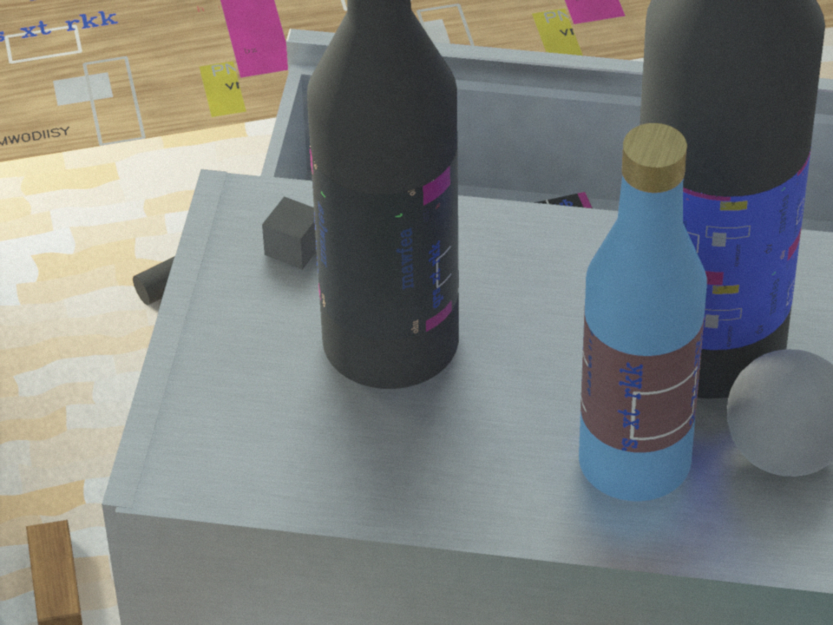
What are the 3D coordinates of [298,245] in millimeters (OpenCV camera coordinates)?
(-66, -38, 1578)

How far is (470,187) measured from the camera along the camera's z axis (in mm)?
1807

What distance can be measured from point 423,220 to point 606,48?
5.850ft

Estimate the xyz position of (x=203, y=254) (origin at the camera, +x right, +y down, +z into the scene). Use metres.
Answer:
(-0.121, -0.033, 1.601)

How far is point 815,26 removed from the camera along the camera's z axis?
1365 millimetres

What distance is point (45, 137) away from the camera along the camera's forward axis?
311.0cm

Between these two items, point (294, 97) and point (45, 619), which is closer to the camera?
point (294, 97)

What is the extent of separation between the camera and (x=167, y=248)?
2.149m

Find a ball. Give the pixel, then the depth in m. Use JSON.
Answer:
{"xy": [783, 412], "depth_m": 1.438}

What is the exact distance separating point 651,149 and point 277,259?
337 millimetres

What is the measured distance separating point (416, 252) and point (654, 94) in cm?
15.6

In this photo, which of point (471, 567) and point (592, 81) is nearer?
point (471, 567)

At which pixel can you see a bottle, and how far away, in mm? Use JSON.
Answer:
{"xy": [643, 330], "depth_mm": 1377}

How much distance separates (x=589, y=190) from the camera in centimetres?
179.5

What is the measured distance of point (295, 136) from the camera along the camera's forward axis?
5.780 ft

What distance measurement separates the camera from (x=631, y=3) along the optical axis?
3.245m

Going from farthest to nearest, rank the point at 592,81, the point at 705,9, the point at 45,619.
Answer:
1. the point at 45,619
2. the point at 592,81
3. the point at 705,9

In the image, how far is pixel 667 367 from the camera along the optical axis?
4.592 feet

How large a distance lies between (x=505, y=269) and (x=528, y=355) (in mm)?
66
